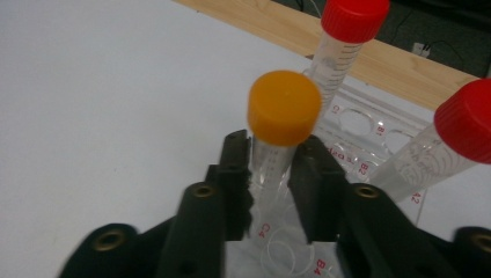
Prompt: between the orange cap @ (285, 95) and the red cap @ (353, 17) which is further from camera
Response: the red cap

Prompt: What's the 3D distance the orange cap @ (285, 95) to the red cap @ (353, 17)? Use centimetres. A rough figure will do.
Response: approx. 5 centimetres

